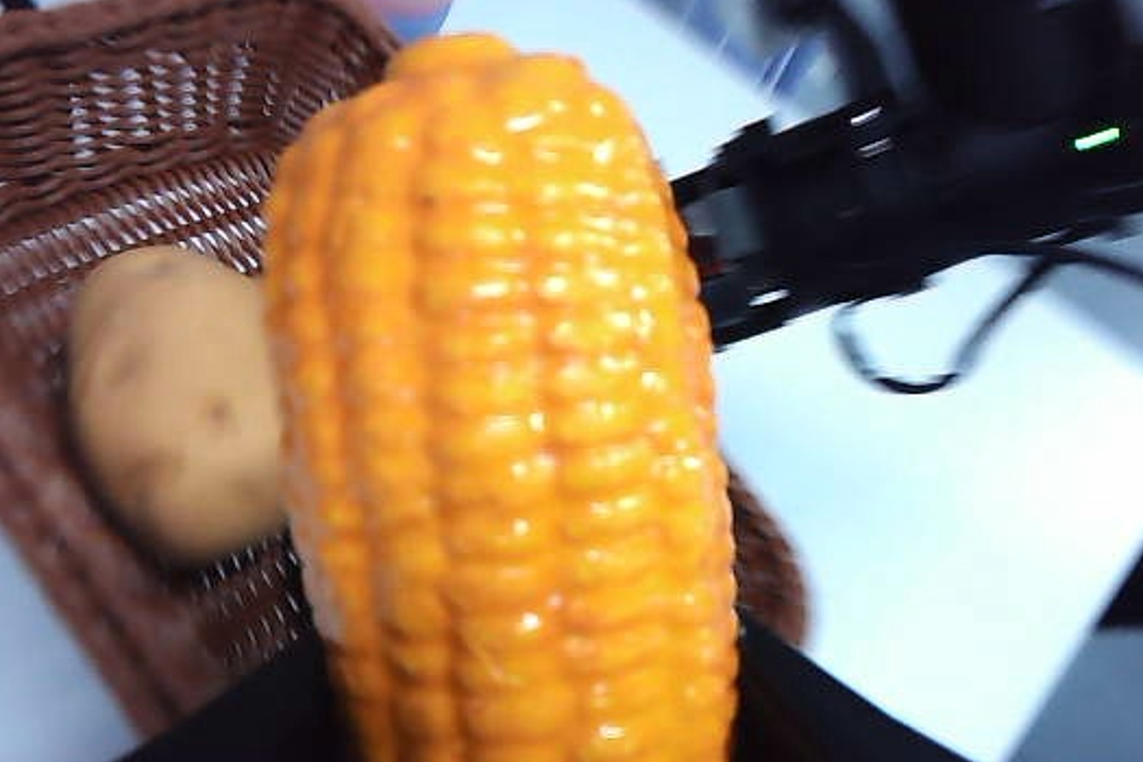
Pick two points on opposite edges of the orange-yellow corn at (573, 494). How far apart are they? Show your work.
Actual span ≈ 4.4 cm
Endpoints: (294, 522), (725, 479)
Span in pixels = √((725 − 294)² + (522 − 479)²) = 433 px
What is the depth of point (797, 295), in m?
0.312
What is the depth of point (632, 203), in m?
0.095
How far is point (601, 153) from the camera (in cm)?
9.4
